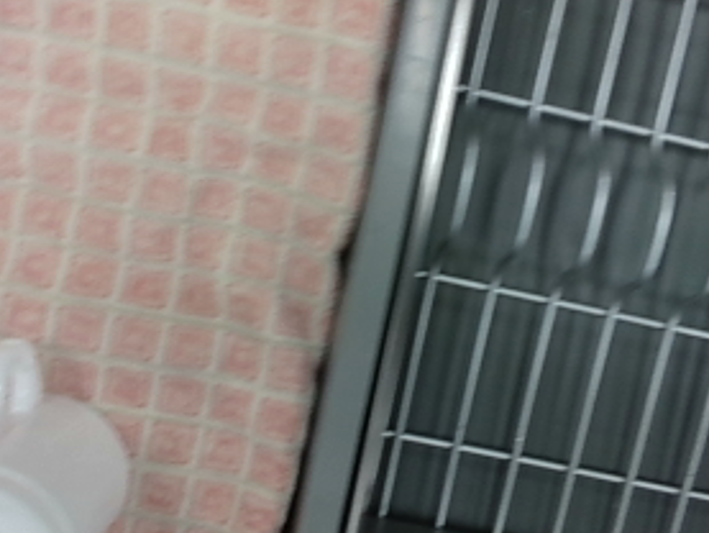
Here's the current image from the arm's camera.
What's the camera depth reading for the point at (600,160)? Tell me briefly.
Roughly 39.5 cm.

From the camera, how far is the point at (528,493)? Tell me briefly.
41.0 cm from the camera.

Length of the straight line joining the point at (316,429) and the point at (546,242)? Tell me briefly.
I'd say 15.6 cm.

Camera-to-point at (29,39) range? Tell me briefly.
Looks like 31.7 cm.

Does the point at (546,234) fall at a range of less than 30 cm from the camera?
No

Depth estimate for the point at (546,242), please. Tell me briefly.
I'd say 39.9 cm.

